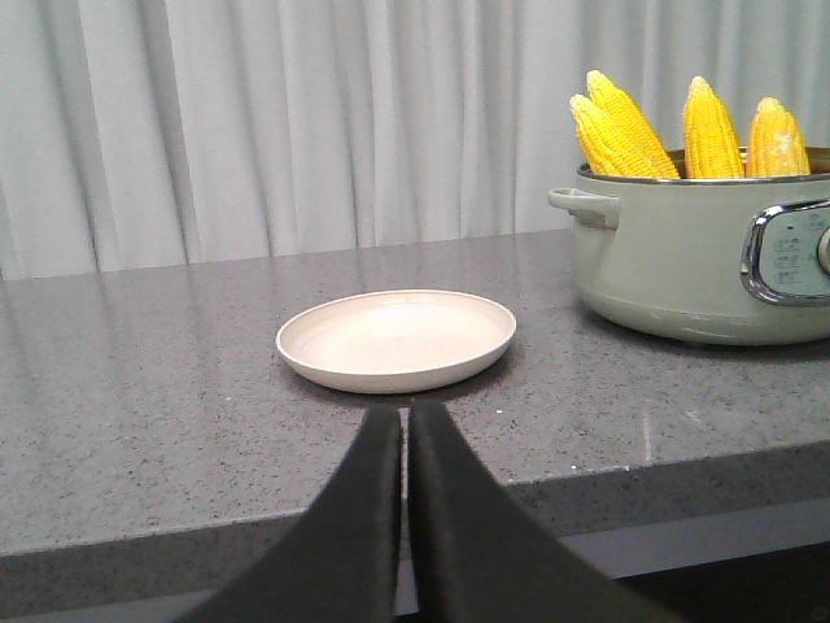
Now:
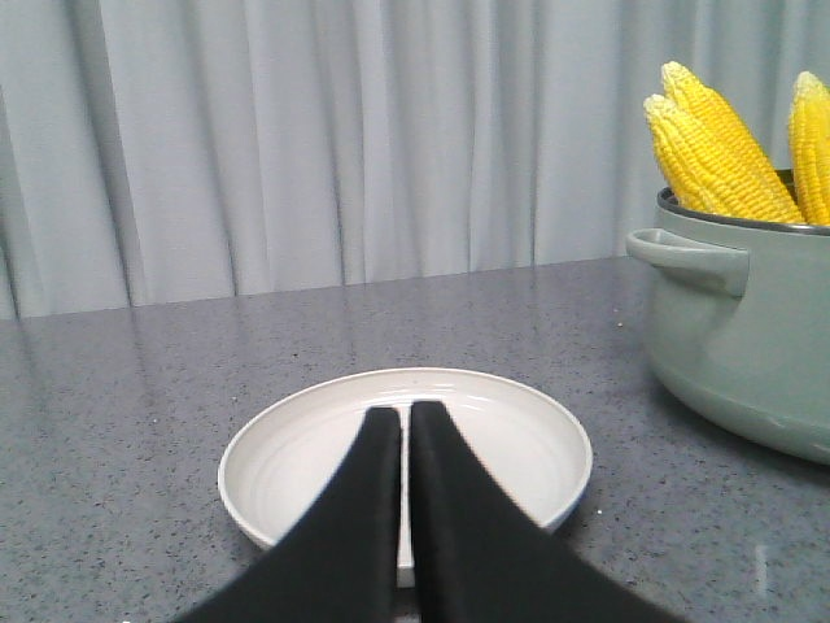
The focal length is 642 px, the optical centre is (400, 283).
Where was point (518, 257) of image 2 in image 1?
[500, 227]
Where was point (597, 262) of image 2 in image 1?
[565, 231]
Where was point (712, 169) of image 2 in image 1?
[611, 146]
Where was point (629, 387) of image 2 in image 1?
[562, 306]
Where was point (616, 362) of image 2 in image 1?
[558, 293]
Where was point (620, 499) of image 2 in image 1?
[535, 359]
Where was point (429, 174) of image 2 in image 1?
[428, 159]
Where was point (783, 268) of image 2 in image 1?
[638, 207]
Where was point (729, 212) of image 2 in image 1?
[620, 175]
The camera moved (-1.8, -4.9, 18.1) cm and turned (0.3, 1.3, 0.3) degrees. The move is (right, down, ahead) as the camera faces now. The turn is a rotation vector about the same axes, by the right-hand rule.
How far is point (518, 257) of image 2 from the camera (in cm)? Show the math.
In image 1: (500, 227)
Lens distortion: small
Without the rotation = (500, 227) rotated by (-0.3, -1.3, -0.3) degrees = (485, 230)
Disparity in x = 485 - 518 = -33 px
Pixels from centre = 485 - 400 = 85 px
Depth = (focal length * move right - pixels from centre * move ahead) / disparity = (642 * (-1.8) - 85 * 18.1) / (-33) = (-1155.6 - 1538.5) / (-33) = -2694.1 / (-33) = 81.6 cm
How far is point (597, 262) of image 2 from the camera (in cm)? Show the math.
In image 1: (565, 231)
Lens distortion: small
Without the rotation = (565, 231) rotated by (-0.3, -1.3, -0.3) degrees = (549, 234)
Disparity in x = 549 - 597 = -48 px
Pixels from centre = 549 - 400 = 149 px
Depth = (focal length * move right - pixels from centre * move ahead) / disparity = (642 * (-1.8) - 149 * 18.1) / (-48) = (-1155.6 - 2696.9) / (-48) = -3852.5 / (-48) = 80.3 cm
